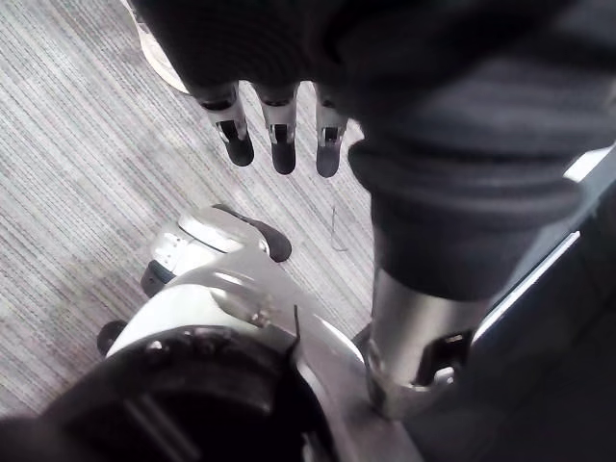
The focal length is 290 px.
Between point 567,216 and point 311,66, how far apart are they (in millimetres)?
69

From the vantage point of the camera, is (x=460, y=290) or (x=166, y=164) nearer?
(x=460, y=290)

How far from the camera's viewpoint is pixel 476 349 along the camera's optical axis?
0.559 m

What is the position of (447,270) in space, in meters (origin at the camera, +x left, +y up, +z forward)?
(-0.030, -0.007, 0.068)

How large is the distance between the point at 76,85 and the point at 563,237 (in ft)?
3.067

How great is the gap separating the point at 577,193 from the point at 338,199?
56.2 cm

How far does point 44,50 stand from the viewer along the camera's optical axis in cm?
46.3

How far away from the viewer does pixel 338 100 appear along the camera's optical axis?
7.0 cm

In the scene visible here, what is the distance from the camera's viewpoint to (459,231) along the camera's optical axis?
6.2cm

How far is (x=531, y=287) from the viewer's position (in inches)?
22.85

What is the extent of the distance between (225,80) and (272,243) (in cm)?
47.0

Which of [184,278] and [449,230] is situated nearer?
[449,230]

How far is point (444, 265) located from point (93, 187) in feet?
1.962

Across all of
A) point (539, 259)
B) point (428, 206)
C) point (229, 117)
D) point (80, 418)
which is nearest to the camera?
point (428, 206)

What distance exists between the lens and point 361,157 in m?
0.069

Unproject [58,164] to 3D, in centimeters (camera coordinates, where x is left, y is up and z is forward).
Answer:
(42.6, 12.4, 48.0)

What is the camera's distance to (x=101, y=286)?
50.5 centimetres

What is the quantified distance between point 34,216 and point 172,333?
55.4 centimetres

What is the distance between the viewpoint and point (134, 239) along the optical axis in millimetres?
515

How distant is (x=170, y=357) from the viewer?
10.4 cm

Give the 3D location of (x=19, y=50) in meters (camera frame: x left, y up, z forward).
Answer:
(0.475, 0.301, 0.454)

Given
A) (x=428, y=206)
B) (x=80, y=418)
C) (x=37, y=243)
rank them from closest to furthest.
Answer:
(x=428, y=206), (x=80, y=418), (x=37, y=243)

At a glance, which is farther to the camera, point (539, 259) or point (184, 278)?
point (539, 259)
